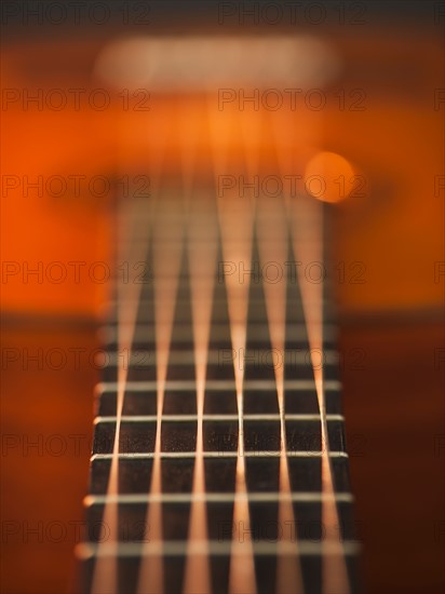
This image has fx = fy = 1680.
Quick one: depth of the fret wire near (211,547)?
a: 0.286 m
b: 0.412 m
a
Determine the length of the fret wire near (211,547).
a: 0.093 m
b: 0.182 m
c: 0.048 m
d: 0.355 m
c
